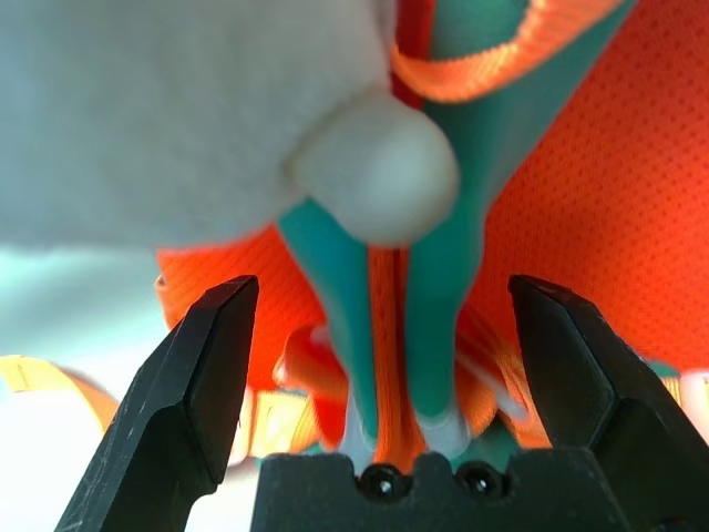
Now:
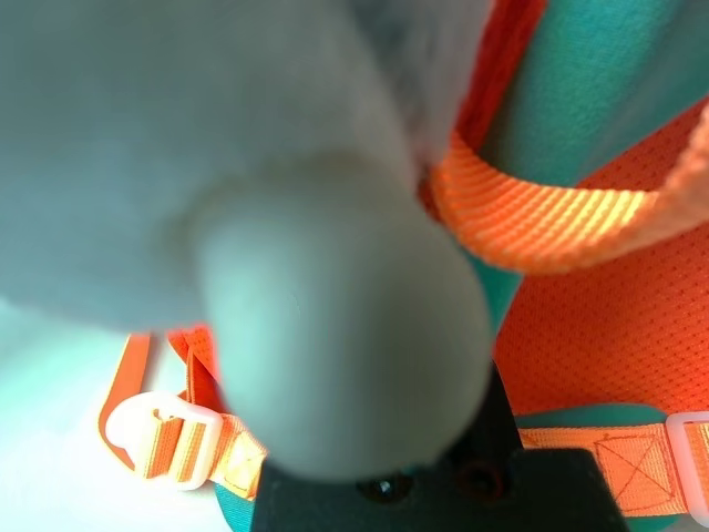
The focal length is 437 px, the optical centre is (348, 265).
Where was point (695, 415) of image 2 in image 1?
out of view
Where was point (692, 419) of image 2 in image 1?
out of view
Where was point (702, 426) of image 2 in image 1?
out of view
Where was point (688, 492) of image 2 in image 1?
out of view
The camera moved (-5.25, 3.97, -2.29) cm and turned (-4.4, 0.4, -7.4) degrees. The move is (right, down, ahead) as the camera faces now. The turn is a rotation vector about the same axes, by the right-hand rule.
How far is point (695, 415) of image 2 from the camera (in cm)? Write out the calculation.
Same point in image 1: out of view, so can't triangulate
Estimated depth ≈ 10.9 cm
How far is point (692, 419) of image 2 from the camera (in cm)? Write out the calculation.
Same point in image 1: out of view, so can't triangulate
Estimated depth ≈ 10.9 cm
